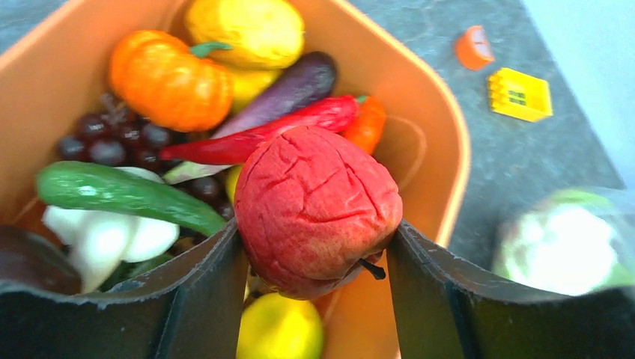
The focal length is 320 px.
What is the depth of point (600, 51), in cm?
60.3
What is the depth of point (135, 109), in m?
0.217
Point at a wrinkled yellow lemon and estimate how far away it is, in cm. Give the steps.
Location: (258, 25)
Edge pixels: (190, 34), (303, 34)
Size in pixels = 303 − 190 = 113 px
Real size ≈ 8.6 cm
Distance from the camera = focal length × real size / size in pixels = 320 × 8.6 / 113 = 24.4 cm
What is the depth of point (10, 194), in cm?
21.0
